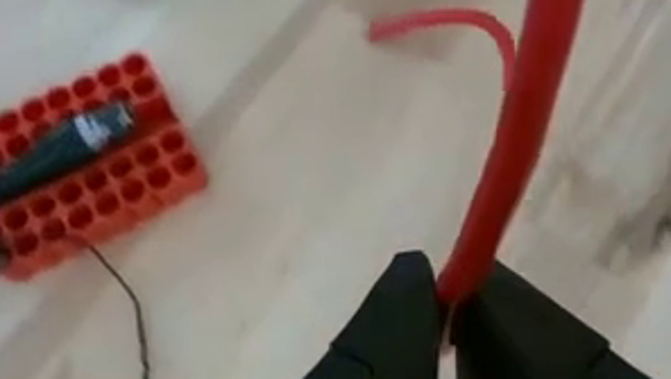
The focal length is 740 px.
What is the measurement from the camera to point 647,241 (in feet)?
0.706

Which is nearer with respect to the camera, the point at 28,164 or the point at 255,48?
the point at 28,164

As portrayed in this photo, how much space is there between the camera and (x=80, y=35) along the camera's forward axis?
0.794 feet

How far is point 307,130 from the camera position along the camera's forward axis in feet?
0.751

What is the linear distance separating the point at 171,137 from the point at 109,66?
0.099 feet

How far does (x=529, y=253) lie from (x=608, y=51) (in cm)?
7.5

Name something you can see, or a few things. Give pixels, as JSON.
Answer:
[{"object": "red wire", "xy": [470, 273]}]

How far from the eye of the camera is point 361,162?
8.87 inches

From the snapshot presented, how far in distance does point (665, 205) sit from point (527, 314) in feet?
0.520

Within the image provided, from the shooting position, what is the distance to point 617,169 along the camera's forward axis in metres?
0.223

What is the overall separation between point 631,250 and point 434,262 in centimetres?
5.9

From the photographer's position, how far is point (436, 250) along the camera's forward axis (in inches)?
8.49

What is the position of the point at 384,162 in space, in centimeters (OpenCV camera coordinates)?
(1.5, -0.8, 22.5)

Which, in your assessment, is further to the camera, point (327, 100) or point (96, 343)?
point (327, 100)

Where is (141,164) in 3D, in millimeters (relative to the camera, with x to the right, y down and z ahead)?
(-56, -7, 214)

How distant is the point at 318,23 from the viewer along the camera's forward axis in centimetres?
24.2

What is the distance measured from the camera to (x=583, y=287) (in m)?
0.211
